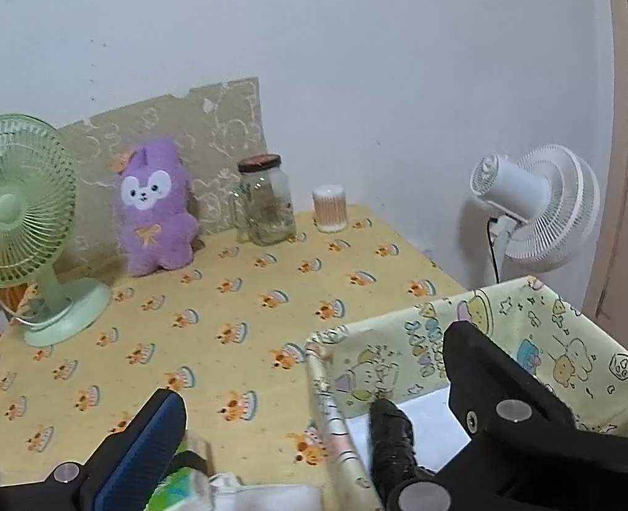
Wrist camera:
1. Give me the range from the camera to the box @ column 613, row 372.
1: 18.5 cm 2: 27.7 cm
1: 18.5 cm
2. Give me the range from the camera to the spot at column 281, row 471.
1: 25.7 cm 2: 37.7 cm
1: 25.7 cm
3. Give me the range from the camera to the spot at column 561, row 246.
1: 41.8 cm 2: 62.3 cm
2: 62.3 cm
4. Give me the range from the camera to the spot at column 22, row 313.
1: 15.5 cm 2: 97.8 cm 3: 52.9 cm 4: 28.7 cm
3: 52.9 cm
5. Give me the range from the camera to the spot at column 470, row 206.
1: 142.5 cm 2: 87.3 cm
2: 87.3 cm
